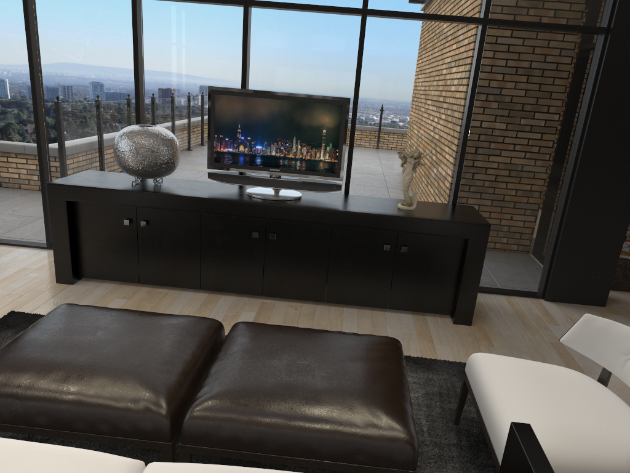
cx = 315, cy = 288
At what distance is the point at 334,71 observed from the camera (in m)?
4.09

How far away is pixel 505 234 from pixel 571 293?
28.8 inches

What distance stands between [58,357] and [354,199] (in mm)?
2544

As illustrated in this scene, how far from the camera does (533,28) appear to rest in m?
3.85

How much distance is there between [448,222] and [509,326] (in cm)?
93

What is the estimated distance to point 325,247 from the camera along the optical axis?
3.83 meters

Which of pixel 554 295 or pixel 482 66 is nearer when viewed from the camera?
pixel 482 66

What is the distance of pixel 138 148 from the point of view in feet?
12.2

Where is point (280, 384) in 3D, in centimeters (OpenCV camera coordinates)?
(-13, 35, 199)

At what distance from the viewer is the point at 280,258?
153 inches

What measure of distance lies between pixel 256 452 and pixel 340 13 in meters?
3.32

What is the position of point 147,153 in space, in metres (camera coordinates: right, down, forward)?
(-1.15, -0.93, 3.73)

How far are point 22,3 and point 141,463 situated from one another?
406 cm

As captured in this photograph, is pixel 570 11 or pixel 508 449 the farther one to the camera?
pixel 570 11

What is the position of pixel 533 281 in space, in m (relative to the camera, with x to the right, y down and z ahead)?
(1.82, -0.06, 4.53)

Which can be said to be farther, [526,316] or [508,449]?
[526,316]

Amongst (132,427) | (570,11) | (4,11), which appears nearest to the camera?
(132,427)

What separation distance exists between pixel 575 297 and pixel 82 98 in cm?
427

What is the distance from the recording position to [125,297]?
3.86m

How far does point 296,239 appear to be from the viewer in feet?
12.6

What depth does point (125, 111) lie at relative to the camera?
430cm

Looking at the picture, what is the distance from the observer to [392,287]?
3.90 m

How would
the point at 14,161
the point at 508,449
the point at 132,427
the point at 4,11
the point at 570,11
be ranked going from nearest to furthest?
the point at 508,449 < the point at 132,427 < the point at 570,11 < the point at 4,11 < the point at 14,161
